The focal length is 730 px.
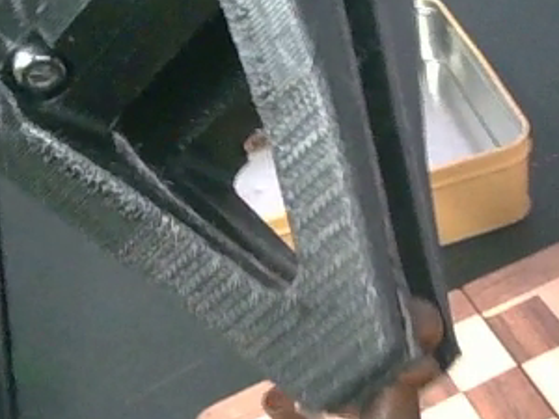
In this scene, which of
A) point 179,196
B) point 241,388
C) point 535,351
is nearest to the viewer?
point 179,196

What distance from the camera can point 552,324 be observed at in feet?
1.072

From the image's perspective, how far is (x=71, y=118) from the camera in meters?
0.114

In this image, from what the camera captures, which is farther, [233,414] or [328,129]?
[233,414]

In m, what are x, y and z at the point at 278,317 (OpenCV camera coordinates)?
(0.000, 0.014, 0.091)

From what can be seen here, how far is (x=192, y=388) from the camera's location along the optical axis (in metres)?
0.384

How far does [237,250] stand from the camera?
9.8cm

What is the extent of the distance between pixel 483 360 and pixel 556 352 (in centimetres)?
3.3

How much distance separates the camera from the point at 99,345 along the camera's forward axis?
1.390ft

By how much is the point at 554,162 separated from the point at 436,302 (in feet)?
1.234

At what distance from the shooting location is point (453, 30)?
1.557ft

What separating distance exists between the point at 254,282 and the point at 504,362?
0.256 metres

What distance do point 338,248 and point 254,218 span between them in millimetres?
41

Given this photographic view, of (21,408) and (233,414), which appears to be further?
(21,408)

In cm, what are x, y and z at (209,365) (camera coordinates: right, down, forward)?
(-3.7, 8.4, 39.2)

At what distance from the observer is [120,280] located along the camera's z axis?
0.459 m

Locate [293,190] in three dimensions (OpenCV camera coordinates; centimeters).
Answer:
(0.2, -0.2, 9.0)

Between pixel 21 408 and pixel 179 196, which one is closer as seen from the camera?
pixel 179 196

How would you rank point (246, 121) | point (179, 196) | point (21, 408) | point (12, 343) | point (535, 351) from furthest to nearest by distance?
point (12, 343), point (21, 408), point (535, 351), point (246, 121), point (179, 196)

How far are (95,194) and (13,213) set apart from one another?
1.525 feet

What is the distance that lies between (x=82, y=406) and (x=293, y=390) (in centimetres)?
33.2

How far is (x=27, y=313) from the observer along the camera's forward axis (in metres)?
0.458

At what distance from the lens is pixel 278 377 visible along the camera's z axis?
3.57 inches
